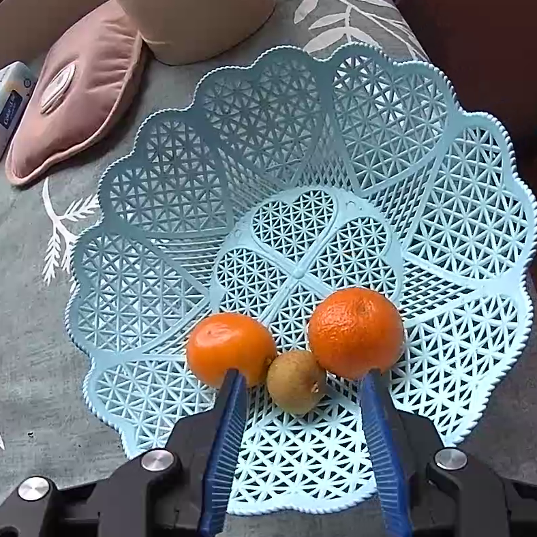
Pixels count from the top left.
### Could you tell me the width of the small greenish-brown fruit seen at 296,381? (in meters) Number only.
0.026

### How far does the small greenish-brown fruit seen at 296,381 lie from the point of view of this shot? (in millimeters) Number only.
172

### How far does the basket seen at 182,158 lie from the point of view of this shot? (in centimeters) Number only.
22.9

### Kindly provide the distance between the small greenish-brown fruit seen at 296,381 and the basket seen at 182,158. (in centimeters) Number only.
14.2

